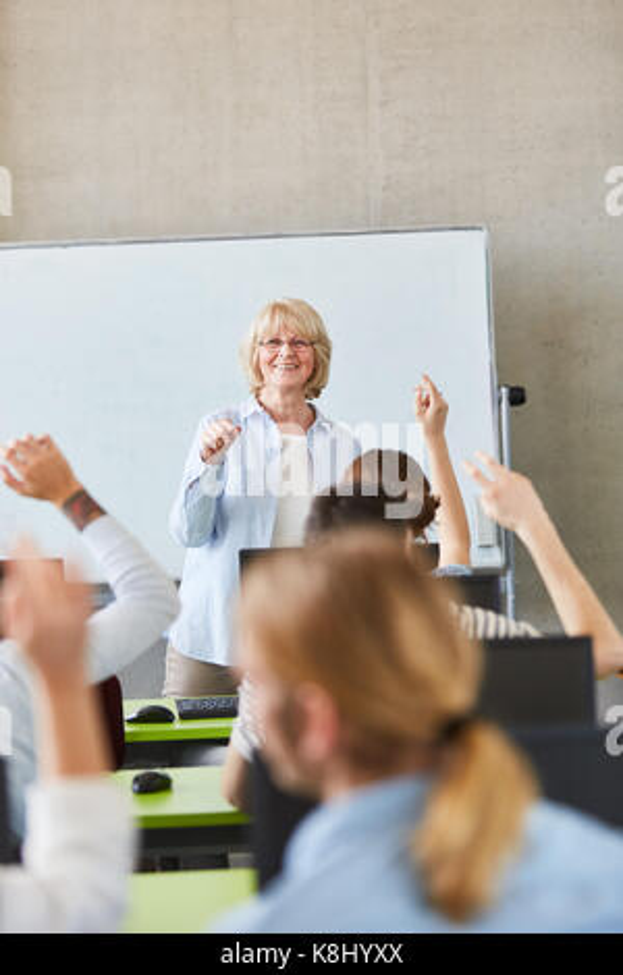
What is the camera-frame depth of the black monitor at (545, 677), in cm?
377.3
